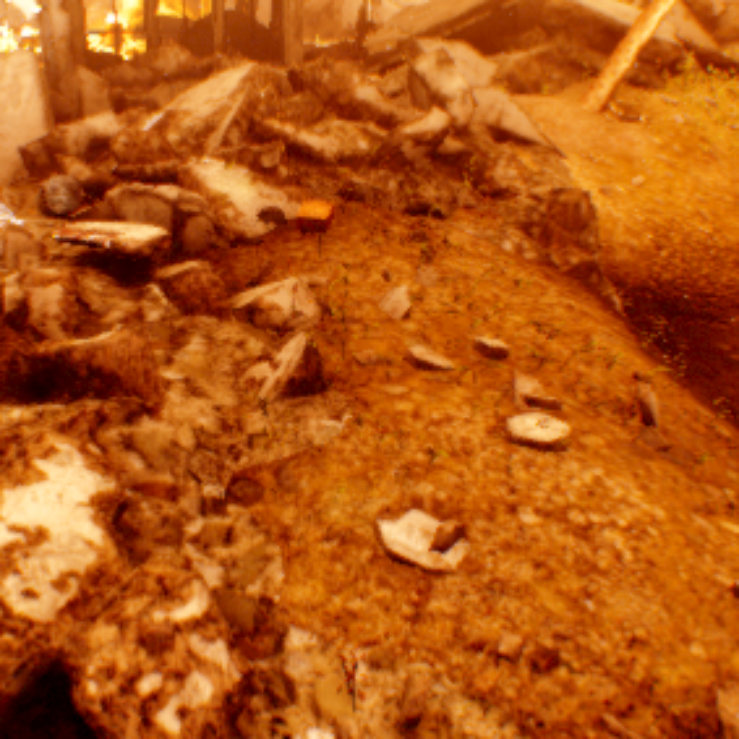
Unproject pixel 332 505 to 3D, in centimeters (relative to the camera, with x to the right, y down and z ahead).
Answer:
(-28, 96, 604)

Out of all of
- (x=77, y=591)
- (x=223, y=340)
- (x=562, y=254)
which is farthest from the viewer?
(x=562, y=254)

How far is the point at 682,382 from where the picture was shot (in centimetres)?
986

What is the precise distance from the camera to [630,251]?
1408 cm

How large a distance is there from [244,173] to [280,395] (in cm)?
495

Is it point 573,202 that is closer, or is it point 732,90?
point 573,202

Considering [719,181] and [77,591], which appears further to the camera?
[719,181]

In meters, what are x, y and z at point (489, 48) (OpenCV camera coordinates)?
(2.79, -7.67, 19.84)

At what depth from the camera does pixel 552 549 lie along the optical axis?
19.0 ft

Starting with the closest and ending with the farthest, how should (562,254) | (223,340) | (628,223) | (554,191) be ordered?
(223,340) < (562,254) < (554,191) < (628,223)

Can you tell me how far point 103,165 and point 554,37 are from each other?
11.3 meters

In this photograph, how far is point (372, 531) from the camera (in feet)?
19.2

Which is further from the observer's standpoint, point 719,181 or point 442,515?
point 719,181

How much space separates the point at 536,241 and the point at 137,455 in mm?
8089

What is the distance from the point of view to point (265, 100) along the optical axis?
1298 cm

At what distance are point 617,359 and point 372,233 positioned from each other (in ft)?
10.8

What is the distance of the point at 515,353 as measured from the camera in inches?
326

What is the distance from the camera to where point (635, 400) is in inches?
326

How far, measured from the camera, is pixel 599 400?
7.96 metres

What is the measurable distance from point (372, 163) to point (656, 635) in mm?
8234

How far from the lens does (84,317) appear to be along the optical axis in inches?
303

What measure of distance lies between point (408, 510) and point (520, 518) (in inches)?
30.5

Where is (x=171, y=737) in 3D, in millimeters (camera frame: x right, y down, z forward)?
(-1002, 1822, 4184)
